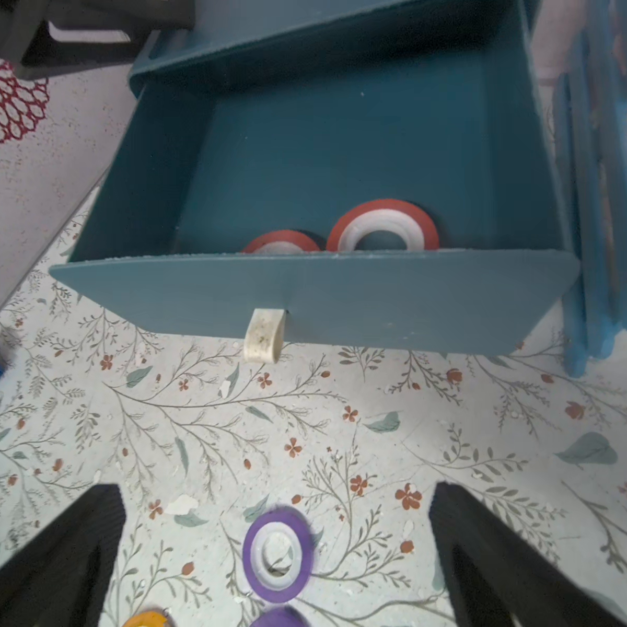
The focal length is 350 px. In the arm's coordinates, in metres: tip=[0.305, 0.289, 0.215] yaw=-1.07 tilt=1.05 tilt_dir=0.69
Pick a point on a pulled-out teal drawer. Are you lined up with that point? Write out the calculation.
Pulled-out teal drawer: pixel (321, 293)
Where the gripper would land if lowered straight down: (363, 528)
Gap right in the image ≈ 0.016 m (as if seen from straight overhead; perspective puts the point's pixel left of the landing spot)
Gap up in the image ≈ 0.061 m
Image right, in the arm's axes = (cos(yaw), sin(yaw)) = (cos(-1.07), sin(-1.07)) = (0.480, -0.877)
Image up, in the arm's axes = (-sin(yaw), cos(yaw)) = (0.877, 0.480)
Move = gap right · image right + gap up · image up = 0.016 · (0.480, -0.877) + 0.061 · (0.877, 0.480) = (0.061, 0.015) m
Goal = tip + move = (0.305, 0.289) + (0.061, 0.015) = (0.366, 0.304) m
Distance to move = √(0.061² + 0.015²) = 0.063 m
Lined up (within 0.02 m)? 0.063 ≥ 0.02, so no
